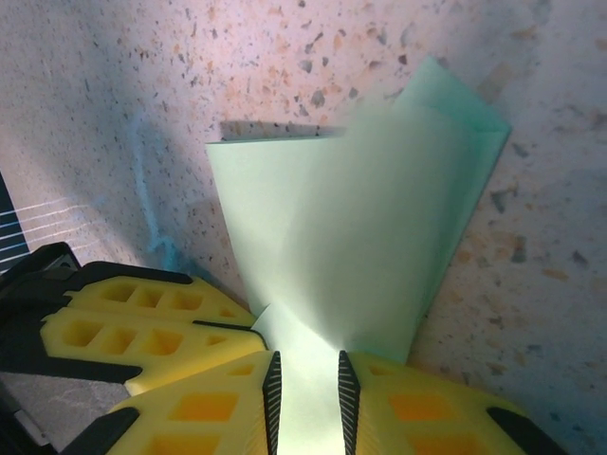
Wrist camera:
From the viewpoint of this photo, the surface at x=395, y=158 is 6.8 cm away.
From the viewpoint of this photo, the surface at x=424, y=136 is 6.3 cm away.
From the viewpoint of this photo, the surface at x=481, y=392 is 6.7 cm away.
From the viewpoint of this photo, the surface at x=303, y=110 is 8.2 cm away.
